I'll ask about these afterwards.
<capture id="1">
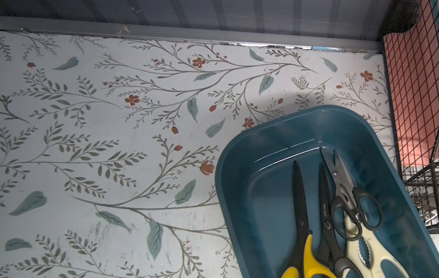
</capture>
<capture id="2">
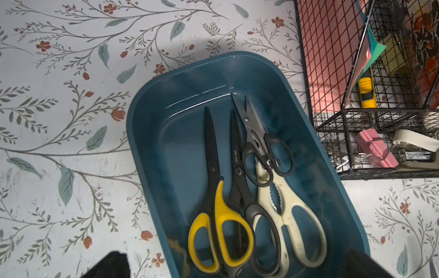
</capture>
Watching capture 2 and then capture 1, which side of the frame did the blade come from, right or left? Left.
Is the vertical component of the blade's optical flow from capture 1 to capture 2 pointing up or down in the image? Up.
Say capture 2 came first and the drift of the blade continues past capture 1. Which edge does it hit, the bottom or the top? The bottom.
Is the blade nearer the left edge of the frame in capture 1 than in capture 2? No.
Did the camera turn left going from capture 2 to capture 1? Yes.
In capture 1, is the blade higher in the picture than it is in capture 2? No.
